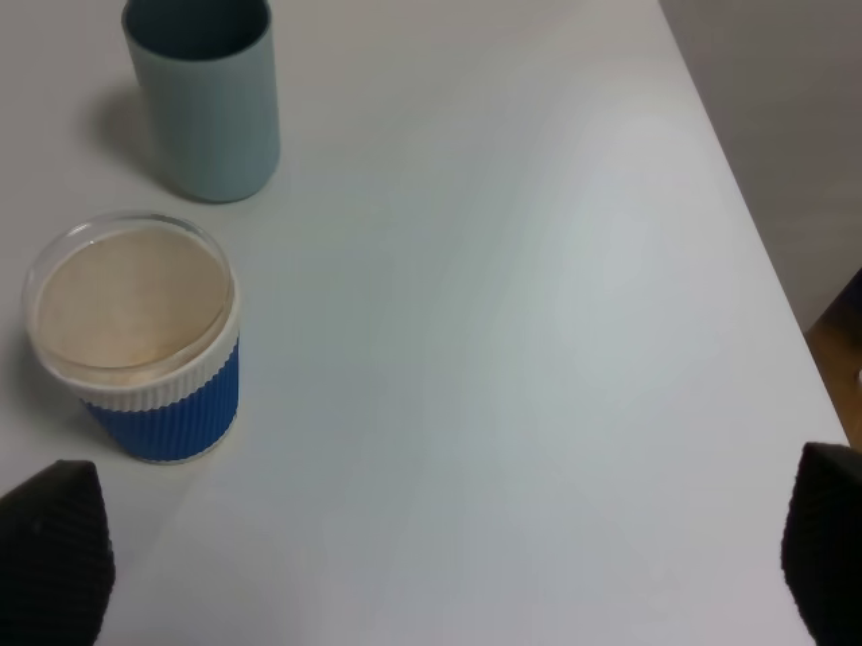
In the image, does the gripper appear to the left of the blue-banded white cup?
no
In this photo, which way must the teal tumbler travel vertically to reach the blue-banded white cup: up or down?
down
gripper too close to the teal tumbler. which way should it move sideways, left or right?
right
